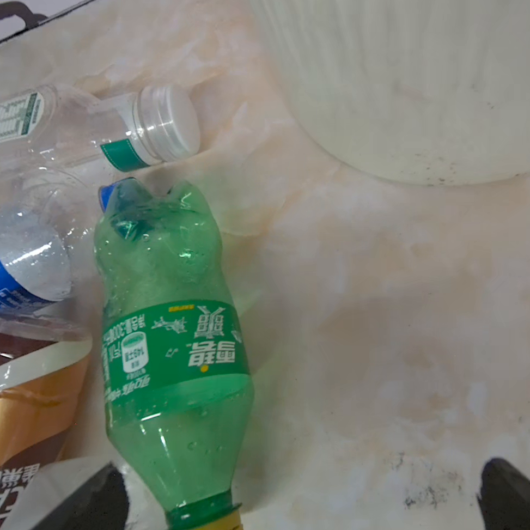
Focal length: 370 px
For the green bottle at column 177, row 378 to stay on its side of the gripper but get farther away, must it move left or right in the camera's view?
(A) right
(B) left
B
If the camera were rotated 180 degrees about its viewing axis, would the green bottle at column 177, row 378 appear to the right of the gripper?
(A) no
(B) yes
B
